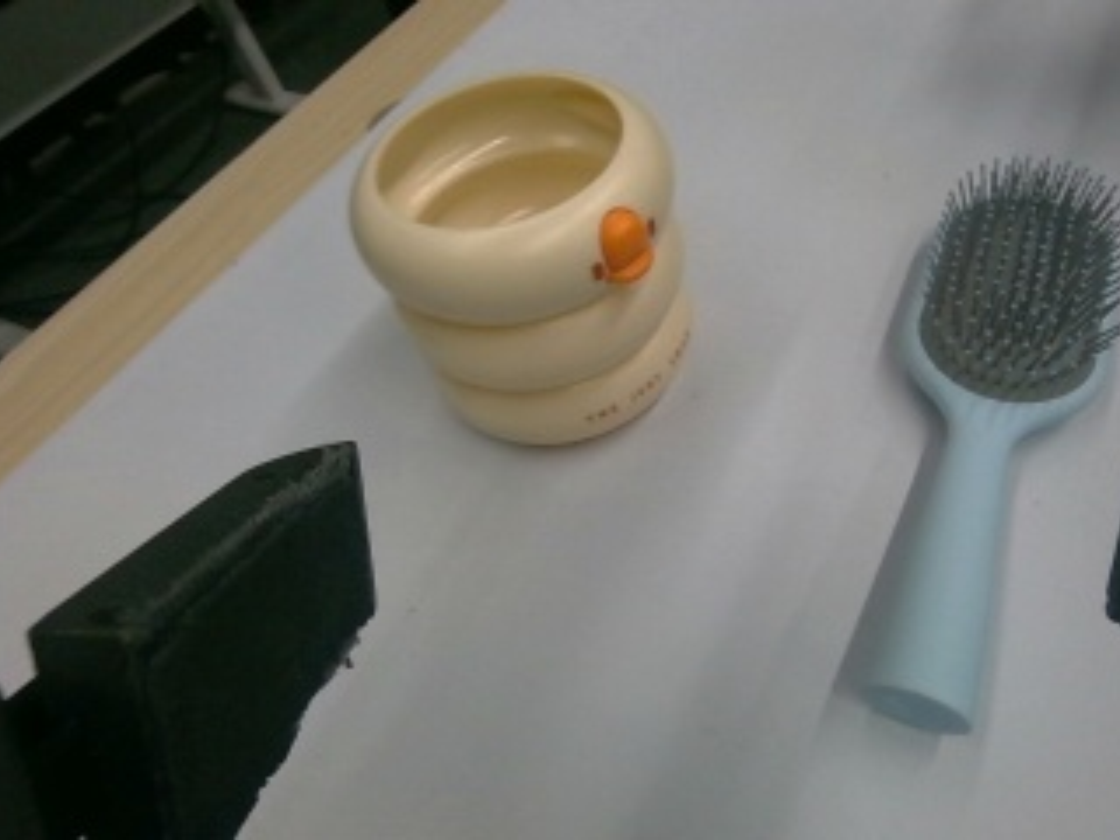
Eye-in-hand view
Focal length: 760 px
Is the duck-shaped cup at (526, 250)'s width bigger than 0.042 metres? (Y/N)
Y
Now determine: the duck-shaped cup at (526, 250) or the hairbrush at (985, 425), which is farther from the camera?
the hairbrush
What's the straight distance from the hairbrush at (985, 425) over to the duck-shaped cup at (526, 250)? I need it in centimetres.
16 centimetres
